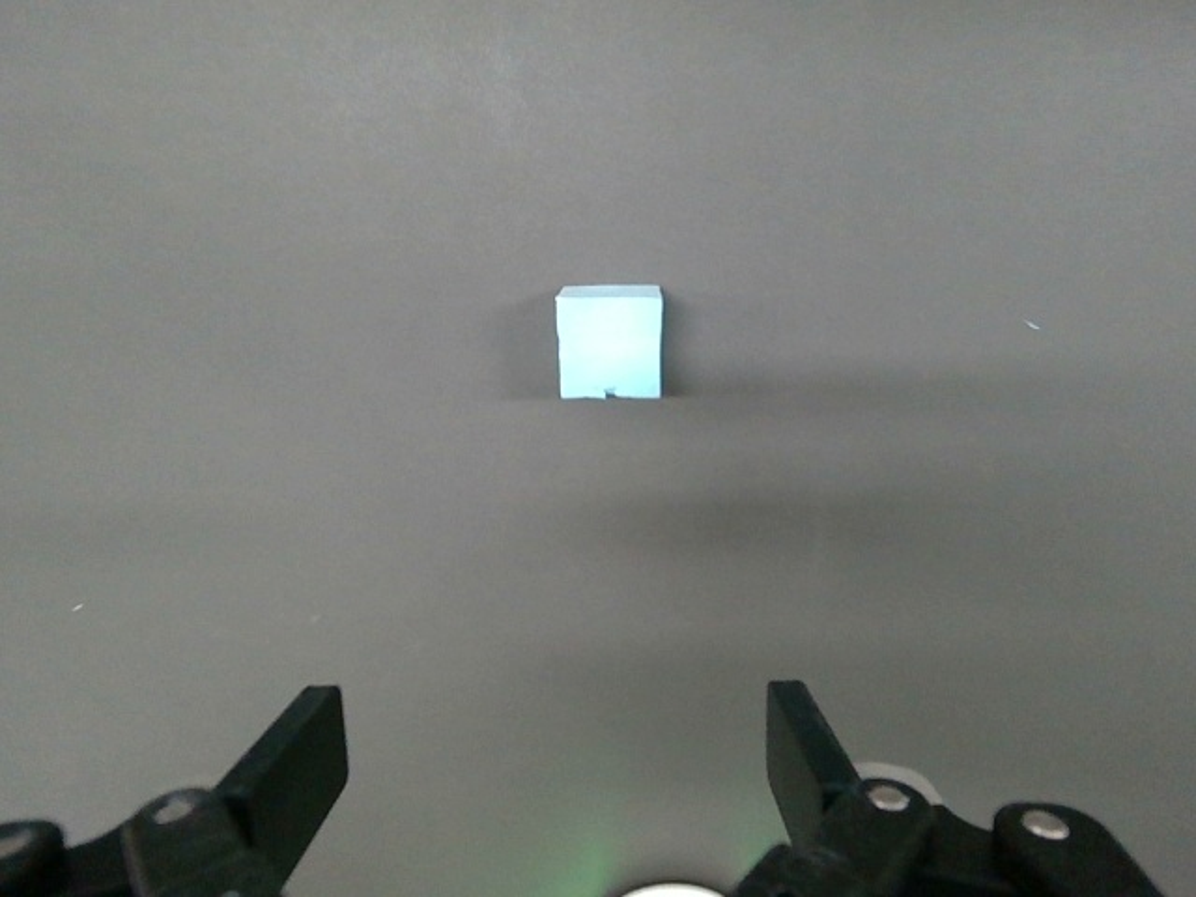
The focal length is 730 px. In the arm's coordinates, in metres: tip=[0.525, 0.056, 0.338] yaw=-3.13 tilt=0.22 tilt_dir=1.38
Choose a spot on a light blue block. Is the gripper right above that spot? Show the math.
Light blue block: at (608, 326)
Spot straight below the gripper: (609, 397)
Error right in the image: about 0.003 m
Error up in the image: about 0.055 m
Image right, in the arm's axes = (cos(yaw), sin(yaw)) = (cos(-3.13), sin(-3.13)) = (-1.000, -0.012)
Image up, in the arm's axes = (-sin(yaw), cos(yaw)) = (0.012, -1.000)
Move = error right * image right + error up * image up = 0.003 * (-1.000, -0.012) + 0.055 * (0.012, -1.000) = (-0.002, -0.055) m
Goal = tip + move = (0.525, 0.056) + (-0.002, -0.055) = (0.523, 0.001) m
Length of the move = sqrt((-0.002)^2 + (-0.055)^2) = 0.055 m
Lined up (within 0.02 m)? 0.055 >= 0.02, so no
